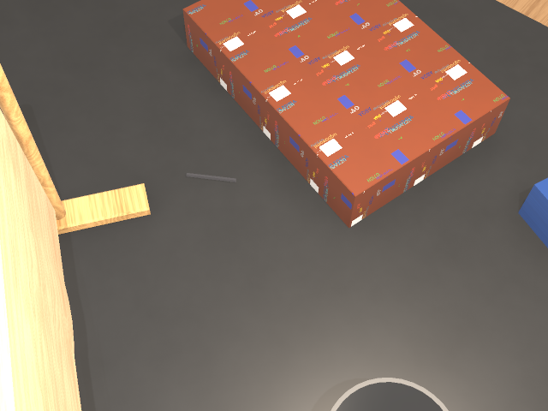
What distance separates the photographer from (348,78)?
699mm

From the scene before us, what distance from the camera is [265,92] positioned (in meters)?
0.689

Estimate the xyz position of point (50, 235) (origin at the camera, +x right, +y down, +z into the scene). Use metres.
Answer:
(-0.155, 0.021, 0.512)

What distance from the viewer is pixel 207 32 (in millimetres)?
728

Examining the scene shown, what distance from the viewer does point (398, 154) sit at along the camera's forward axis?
2.145 ft

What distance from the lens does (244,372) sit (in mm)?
605

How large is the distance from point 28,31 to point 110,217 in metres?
0.268

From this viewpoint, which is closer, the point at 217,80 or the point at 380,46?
the point at 380,46

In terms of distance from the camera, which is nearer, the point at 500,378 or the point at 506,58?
the point at 500,378

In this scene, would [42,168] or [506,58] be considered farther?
[506,58]

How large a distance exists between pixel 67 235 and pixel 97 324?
0.306 ft

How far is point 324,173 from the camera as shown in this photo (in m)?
0.661

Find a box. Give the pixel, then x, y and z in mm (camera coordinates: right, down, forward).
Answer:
(348,91), at (69, -107, 691)

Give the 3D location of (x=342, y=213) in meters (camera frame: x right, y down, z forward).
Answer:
(0.063, 0.007, 0.672)

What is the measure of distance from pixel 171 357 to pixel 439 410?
9.18 inches

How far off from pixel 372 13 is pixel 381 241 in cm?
23.8

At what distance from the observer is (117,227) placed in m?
0.675

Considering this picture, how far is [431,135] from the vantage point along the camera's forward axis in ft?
2.182
